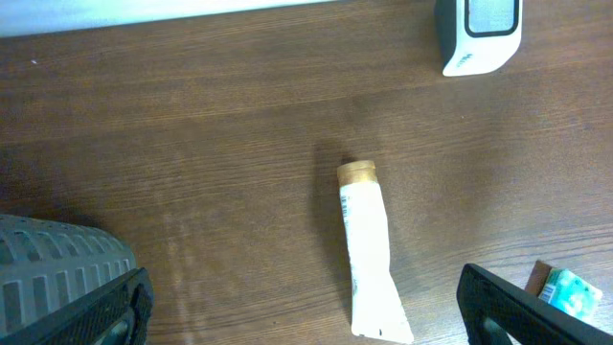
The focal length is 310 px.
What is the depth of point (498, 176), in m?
0.437
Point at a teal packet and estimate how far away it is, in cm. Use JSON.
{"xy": [569, 292], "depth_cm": 40.4}
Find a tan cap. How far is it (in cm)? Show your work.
Pixel: (354, 172)
Endpoints: (337, 175), (374, 170)
Size in the image = √((374 - 337)² + (175 - 170)²) = 37 px
Real size ≈ 4.6 cm
Distance from the camera = focal length · real size / size in the image = 310 · 4.6 / 37 = 38.5 cm
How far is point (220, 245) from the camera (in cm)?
39.7
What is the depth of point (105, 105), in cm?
41.4
